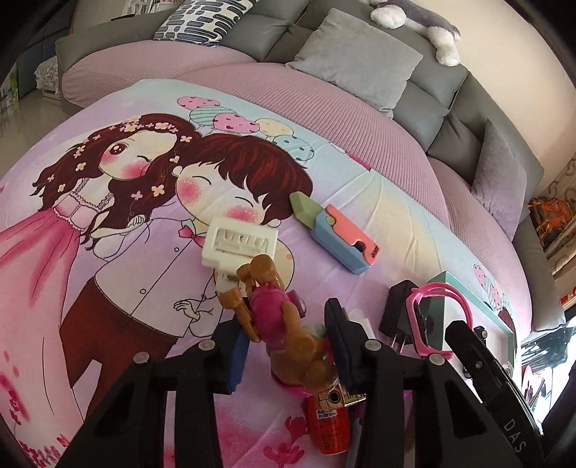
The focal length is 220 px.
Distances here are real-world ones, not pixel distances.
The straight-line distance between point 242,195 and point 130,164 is 12.5 centimeters.
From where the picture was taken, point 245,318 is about 9.3 centimeters away.
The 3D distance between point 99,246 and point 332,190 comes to 24.5 centimeters.
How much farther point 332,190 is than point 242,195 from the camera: 5.0 centimeters.
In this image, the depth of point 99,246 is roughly 12.9 centimeters.
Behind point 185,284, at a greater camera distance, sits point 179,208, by 2.7 centimeters.
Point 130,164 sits 17.0 centimeters from the camera.
